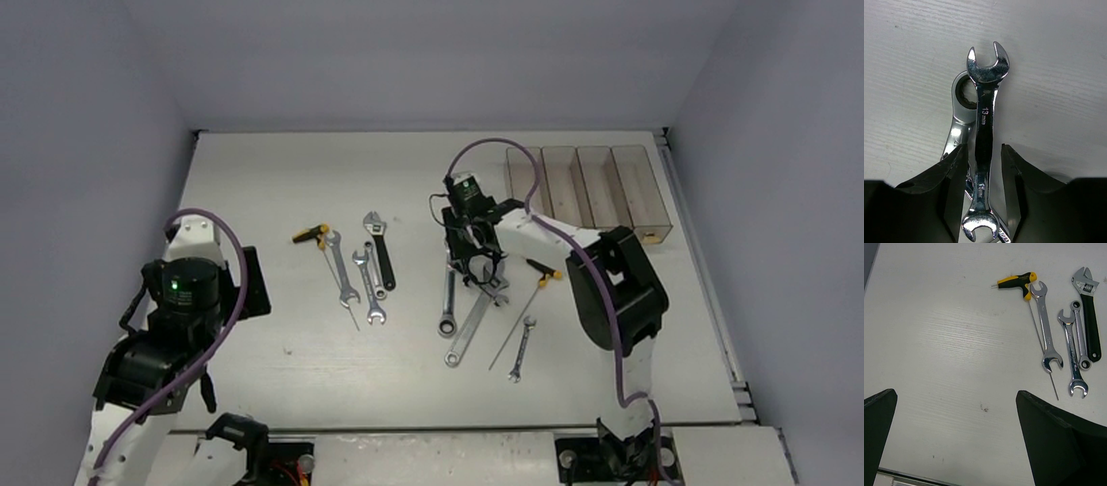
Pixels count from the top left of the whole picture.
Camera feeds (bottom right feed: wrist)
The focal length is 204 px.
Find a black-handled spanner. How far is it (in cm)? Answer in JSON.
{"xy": [1090, 321], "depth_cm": 38.1}
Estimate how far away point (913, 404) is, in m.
0.38
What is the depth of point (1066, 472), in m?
0.08
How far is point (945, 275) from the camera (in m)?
0.41
